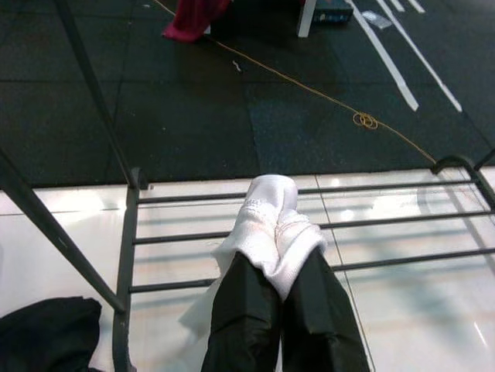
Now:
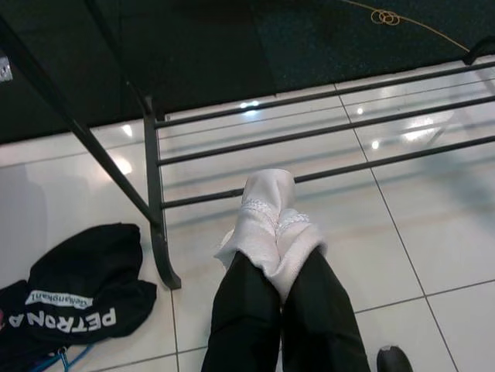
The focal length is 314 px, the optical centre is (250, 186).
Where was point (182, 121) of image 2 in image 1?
[165, 198]
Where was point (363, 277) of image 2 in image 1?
out of view
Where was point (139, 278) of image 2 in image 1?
[90, 365]
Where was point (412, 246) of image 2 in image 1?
[378, 354]
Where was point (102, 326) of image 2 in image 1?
out of view
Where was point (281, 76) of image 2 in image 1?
[267, 161]
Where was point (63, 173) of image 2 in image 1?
[29, 233]
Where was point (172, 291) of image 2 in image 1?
out of view
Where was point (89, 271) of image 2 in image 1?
[35, 354]
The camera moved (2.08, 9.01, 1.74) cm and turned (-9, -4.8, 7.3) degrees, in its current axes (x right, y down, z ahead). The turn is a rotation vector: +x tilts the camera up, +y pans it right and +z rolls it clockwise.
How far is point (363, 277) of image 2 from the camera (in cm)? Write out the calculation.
In image 1: out of view, so can't triangulate
Depth ≈ 69.9 cm
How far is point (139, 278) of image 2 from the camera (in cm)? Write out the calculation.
In image 1: (90, 365)
Lens distortion: small
Without the rotation = (90, 365) rotated by (9, 4.8, -7.3) degrees = (150, 315)
Disparity in y = 315 - 278 = 37 px
Pixels from centre = 315 - 186 = 129 px
Depth = (focal length * move down - pixels from centre * move ahead) / disparity = (314 * 9.01 - 129 * 1.74) / 37 = (2829.14 - 224.46) / 37 = 2604.68 / 37 = 70.4 cm
